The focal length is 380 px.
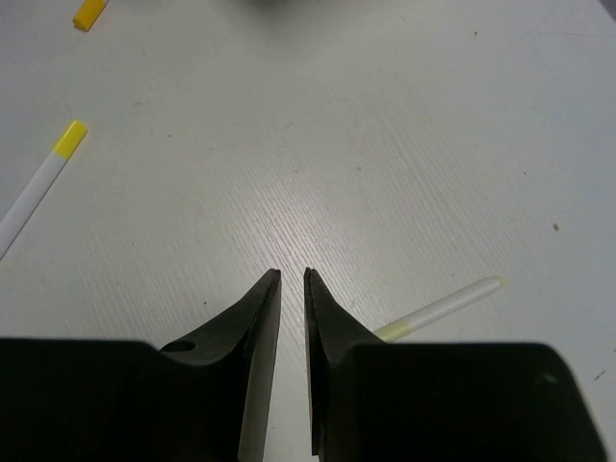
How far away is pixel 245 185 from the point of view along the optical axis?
300 mm

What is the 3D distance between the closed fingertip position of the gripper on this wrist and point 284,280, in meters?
0.138

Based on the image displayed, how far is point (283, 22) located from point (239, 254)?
21.9cm

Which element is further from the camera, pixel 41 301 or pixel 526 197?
pixel 526 197

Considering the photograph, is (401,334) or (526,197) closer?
(401,334)

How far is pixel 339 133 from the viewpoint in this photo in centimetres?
32.4

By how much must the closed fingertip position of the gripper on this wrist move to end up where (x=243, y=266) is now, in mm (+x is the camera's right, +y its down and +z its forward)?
(-42, 6, 135)

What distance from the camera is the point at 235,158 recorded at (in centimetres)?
30.4

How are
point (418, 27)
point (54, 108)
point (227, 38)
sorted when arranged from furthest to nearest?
point (418, 27) > point (227, 38) > point (54, 108)

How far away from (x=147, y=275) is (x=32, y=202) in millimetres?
98

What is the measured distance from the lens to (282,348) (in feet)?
0.899

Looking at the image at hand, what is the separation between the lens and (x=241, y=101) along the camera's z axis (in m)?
0.317

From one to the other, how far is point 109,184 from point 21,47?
0.138 meters

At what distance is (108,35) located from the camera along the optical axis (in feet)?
1.028

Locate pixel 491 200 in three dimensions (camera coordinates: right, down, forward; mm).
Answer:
(162, -32, 332)

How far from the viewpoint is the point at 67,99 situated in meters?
0.294

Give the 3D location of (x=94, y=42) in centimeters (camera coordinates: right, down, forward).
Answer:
(-17.7, -16.1, 31.0)

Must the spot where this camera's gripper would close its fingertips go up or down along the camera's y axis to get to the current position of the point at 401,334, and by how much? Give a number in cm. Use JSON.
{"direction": "down", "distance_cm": 5.8}

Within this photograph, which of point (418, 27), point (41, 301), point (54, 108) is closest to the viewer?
point (41, 301)

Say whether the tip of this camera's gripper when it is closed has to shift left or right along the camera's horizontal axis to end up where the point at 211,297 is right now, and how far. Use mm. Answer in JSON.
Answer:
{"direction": "left", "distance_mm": 64}

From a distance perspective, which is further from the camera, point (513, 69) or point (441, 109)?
point (513, 69)

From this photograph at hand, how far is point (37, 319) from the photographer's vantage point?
0.832 feet

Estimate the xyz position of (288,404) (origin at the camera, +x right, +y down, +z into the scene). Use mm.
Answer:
(-14, 119, 265)

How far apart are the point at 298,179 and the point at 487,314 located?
0.189m

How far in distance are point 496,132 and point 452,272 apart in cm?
14.6

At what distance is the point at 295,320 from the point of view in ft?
0.920

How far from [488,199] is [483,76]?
0.421 feet
